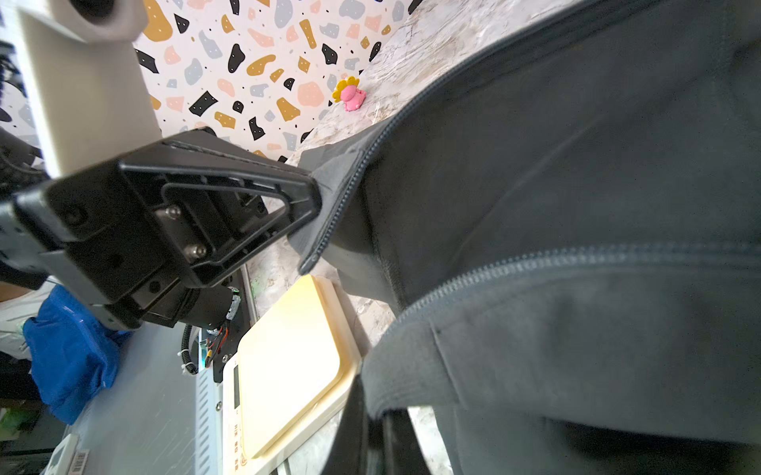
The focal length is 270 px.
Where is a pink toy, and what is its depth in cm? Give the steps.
Location: (347, 93)
Edges: (339, 82), (361, 104)
Apparent size = √((361 − 339)² + (104 − 82)²) = 31 px
Physical size ≈ 5.4 cm
Depth = focal length × physical size / apparent size = 270 × 5.4 / 31 = 47.0 cm
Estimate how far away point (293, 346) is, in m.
0.268
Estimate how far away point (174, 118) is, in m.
0.538
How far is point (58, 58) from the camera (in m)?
0.099
